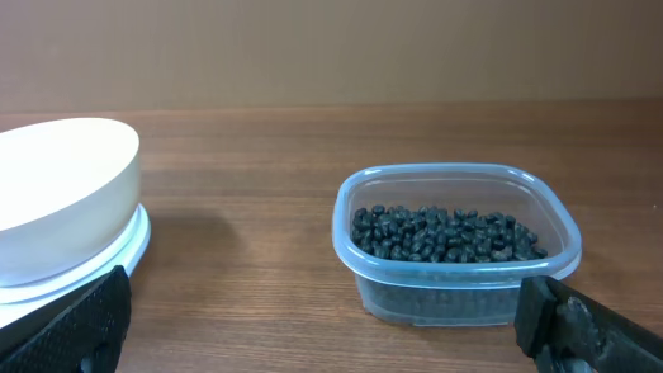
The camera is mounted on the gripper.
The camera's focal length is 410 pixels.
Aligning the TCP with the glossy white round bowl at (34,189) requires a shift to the left.
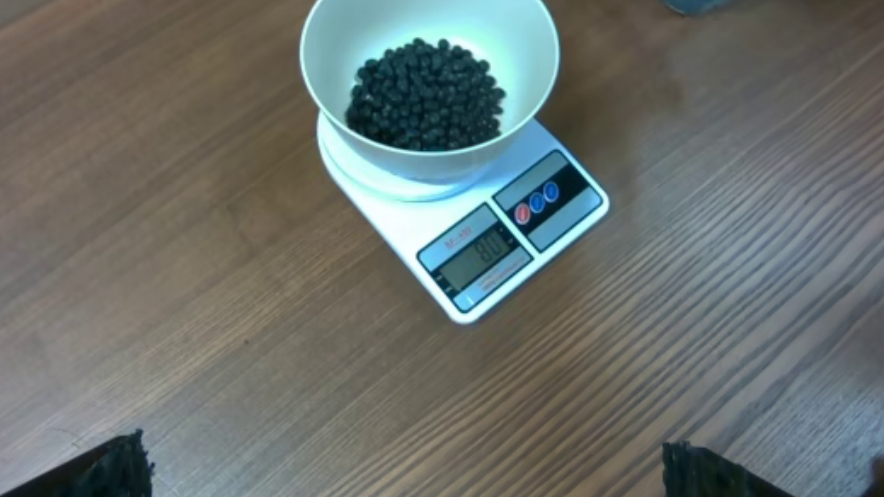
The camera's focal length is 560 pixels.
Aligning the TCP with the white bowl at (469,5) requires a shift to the right.
